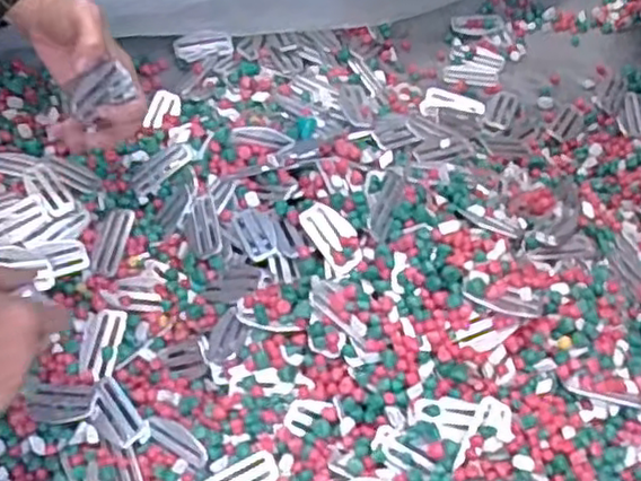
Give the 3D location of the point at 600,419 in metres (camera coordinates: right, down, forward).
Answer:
(0.198, 0.126, 0.529)

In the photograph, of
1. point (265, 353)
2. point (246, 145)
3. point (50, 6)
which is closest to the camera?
point (265, 353)

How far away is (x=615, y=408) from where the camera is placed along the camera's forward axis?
1.741 ft

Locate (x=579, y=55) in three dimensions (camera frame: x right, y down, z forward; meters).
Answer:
(0.287, -0.204, 0.829)

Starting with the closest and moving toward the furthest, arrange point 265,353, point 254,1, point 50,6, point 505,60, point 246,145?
1. point 265,353
2. point 50,6
3. point 246,145
4. point 254,1
5. point 505,60

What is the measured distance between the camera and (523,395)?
53.0 centimetres

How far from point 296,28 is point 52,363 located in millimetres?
407

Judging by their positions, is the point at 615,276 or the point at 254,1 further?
the point at 254,1

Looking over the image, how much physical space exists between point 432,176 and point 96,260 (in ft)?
0.95

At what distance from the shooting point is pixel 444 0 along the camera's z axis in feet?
2.82

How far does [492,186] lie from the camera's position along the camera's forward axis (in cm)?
64.8

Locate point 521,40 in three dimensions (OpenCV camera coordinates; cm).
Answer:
(22.5, -22.3, 83.6)

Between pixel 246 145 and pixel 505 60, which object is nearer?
pixel 246 145

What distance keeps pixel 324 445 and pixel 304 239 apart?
159mm

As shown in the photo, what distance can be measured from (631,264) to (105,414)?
44.9cm

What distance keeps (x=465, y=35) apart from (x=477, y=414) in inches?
18.61

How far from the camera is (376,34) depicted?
82.3 centimetres

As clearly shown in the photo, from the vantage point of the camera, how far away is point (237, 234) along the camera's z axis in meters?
0.61

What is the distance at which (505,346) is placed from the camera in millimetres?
543

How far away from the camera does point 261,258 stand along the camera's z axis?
0.58m

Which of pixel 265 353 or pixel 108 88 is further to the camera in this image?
pixel 108 88

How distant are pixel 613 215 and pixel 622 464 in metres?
0.25

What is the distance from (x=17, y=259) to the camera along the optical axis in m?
0.61
